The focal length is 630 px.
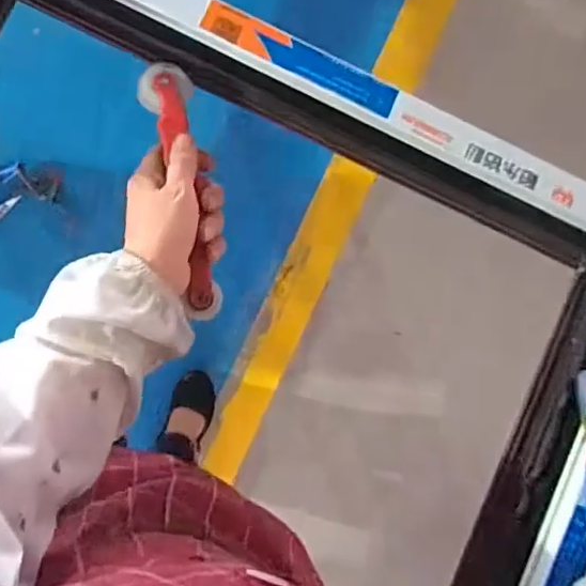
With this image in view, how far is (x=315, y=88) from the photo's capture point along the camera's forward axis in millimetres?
453

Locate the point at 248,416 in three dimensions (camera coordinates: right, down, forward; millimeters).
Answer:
(-99, 253, 1395)

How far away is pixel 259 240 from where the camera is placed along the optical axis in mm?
1379

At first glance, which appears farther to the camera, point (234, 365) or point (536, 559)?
point (234, 365)

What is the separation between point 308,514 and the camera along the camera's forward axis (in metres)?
1.41

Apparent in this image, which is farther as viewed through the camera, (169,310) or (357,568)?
(357,568)

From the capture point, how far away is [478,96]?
151.0cm

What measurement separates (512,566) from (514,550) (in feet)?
0.04

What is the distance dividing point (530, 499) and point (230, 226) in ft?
3.05

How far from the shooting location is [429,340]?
146.4 centimetres

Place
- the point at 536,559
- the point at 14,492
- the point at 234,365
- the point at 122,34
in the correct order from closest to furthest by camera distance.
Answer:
the point at 14,492, the point at 122,34, the point at 536,559, the point at 234,365

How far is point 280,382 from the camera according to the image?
4.622 feet

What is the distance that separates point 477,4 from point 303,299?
2.677 feet

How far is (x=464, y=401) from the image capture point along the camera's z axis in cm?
144.6

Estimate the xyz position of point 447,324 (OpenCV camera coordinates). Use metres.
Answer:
(0.326, 0.058, 1.445)

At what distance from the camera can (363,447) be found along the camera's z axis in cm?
144.4

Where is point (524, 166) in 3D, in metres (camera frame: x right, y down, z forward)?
(0.171, -0.097, 0.488)

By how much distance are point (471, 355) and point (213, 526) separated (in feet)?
3.28

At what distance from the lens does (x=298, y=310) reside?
4.605 ft

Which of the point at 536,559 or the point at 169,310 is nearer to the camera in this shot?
the point at 169,310

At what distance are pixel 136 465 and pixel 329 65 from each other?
44.3cm

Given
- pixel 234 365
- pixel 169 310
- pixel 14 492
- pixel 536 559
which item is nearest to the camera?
pixel 14 492

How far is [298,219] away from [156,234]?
95.7cm
